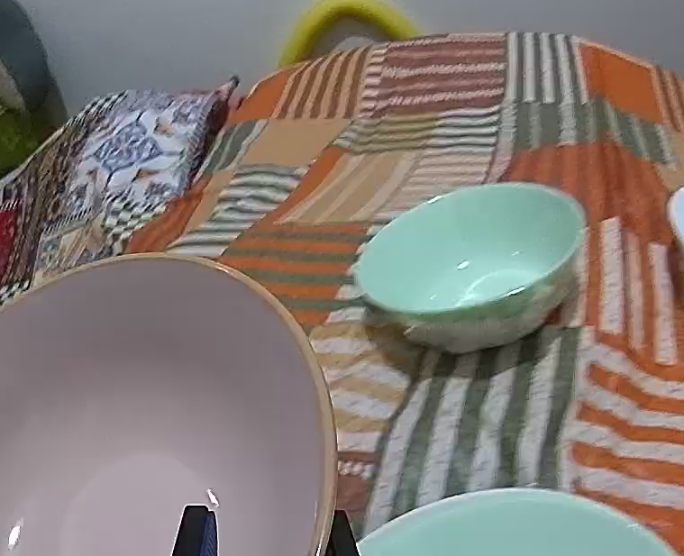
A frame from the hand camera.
Input: Measure point (425, 280) to point (364, 535), straight line.
a) 7.0 in
b) 2.5 in
c) 4.2 in
Output: a)
Input: Using depth, how far is point (538, 430) from point (102, 120)?
a) 52.7 in
b) 33.3 in
c) 21.1 in
Output: b)
Input: Which one is closer up, point (425, 280) or point (279, 163)?
a) point (279, 163)
b) point (425, 280)
Output: b)
